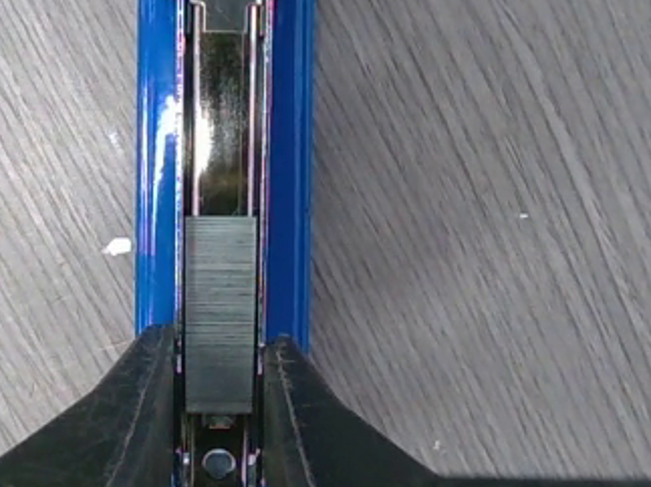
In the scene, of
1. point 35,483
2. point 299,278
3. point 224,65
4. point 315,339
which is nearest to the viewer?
point 35,483

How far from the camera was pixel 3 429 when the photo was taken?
166 millimetres

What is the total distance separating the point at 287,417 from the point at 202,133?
1.93 inches

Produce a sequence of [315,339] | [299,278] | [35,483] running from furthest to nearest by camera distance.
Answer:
[315,339]
[299,278]
[35,483]

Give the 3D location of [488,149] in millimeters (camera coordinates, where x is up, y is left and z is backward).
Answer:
(19, -33, -165)

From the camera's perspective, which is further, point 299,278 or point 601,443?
point 601,443

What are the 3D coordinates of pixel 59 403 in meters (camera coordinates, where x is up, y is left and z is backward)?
(-0.035, 0.058, -0.166)

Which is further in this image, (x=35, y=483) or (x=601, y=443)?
(x=601, y=443)

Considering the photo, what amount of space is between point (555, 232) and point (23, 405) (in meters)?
0.119

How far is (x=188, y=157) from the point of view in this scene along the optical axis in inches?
4.93

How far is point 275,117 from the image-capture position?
0.449ft

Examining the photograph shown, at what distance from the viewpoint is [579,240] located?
0.171 meters

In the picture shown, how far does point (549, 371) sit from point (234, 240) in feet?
0.275

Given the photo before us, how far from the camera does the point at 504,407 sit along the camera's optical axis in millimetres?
176

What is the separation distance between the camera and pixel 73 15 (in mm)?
151

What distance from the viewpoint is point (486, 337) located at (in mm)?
173

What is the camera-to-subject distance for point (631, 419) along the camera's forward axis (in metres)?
0.180

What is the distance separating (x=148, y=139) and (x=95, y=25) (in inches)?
1.20

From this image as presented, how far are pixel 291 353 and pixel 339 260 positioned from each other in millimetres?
41

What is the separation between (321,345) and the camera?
169mm

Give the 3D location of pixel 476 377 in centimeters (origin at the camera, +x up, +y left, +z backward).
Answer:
(-2.9, -3.2, -17.4)

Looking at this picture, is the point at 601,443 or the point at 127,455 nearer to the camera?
the point at 127,455

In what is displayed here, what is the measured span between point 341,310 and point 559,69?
6.5 centimetres
